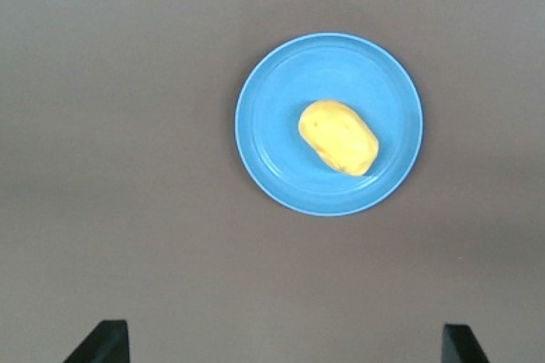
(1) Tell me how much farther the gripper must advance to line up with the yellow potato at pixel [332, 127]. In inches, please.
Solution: 15.0
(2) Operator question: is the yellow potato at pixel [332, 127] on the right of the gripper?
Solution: Yes
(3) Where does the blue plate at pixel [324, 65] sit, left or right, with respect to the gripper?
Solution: right
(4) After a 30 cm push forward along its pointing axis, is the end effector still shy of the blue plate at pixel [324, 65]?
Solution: Yes
